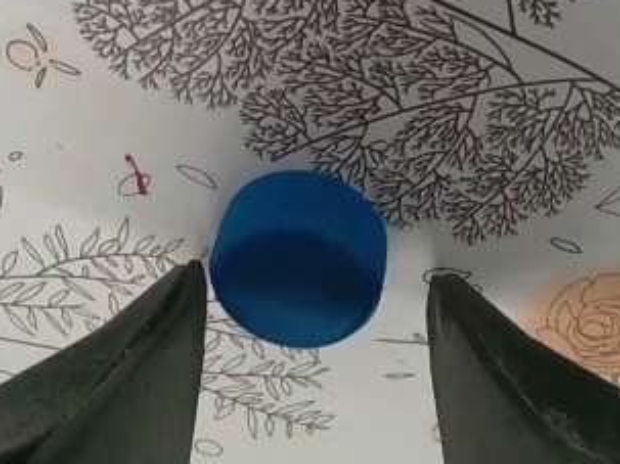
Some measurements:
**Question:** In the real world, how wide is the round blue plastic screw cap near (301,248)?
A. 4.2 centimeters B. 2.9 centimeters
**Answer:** B

